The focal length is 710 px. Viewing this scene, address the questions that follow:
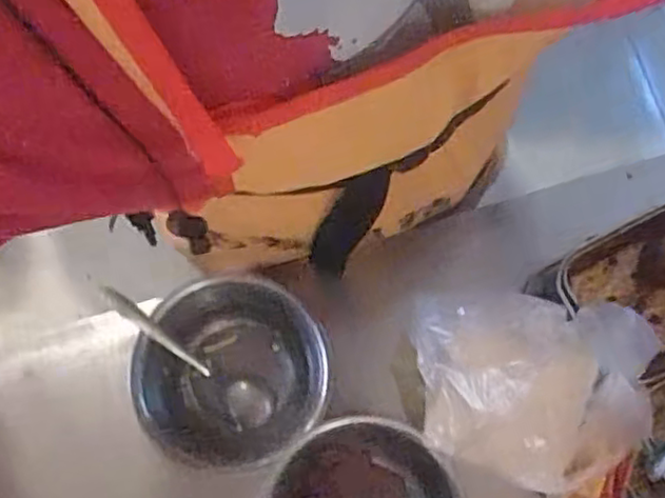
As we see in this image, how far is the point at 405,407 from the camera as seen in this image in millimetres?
555

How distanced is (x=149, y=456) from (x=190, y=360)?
0.094 meters

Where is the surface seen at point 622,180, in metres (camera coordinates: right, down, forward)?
(0.246, -0.058, 0.598)

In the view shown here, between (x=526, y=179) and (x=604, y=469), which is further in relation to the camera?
(x=526, y=179)

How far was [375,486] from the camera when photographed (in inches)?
21.46

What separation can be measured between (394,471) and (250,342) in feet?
0.500

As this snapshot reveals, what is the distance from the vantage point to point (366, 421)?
52.8cm

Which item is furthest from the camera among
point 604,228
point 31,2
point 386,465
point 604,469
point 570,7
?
point 604,228

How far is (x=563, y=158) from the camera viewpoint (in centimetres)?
65.1

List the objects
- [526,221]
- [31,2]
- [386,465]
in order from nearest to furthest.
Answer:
1. [31,2]
2. [386,465]
3. [526,221]

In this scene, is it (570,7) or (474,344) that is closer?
(570,7)

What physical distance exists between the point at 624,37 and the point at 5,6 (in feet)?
1.751

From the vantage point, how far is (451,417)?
1.518 ft

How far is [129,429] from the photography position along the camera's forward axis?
0.576 meters

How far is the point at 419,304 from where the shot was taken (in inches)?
18.66

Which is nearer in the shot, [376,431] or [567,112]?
[376,431]

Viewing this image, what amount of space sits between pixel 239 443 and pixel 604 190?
37.3 centimetres

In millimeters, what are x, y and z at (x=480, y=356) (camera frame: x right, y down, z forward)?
(93, 68, 444)

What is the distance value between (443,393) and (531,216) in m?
0.268

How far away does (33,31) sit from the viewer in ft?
0.643

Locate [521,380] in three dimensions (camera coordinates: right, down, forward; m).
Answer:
(0.110, 0.077, 0.408)

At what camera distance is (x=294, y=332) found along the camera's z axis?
556 mm

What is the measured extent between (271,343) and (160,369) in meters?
0.088
